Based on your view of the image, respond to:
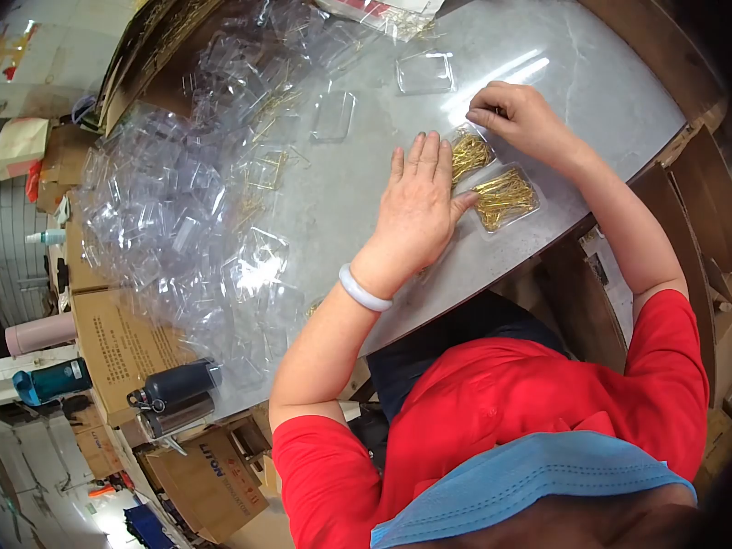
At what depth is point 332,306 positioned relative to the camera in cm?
27.5

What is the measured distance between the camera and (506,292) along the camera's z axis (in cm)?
93.7

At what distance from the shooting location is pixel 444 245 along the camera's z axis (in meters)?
0.28

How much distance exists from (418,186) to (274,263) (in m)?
0.27

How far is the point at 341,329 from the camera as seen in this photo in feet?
0.88

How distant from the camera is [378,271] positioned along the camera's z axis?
0.853 ft

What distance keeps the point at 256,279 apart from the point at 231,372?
216 mm

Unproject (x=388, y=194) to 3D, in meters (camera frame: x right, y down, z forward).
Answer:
(0.025, -0.085, 0.289)

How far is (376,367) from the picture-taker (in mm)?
533

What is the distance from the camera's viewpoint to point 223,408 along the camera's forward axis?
0.53 meters

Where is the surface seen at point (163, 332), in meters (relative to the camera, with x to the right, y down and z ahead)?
(-0.464, 0.133, 0.515)

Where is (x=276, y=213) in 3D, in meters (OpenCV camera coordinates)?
(-0.143, -0.099, 0.429)

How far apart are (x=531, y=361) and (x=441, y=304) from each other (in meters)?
0.14

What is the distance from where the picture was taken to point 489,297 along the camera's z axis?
53.0 centimetres

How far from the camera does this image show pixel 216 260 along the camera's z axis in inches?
19.04
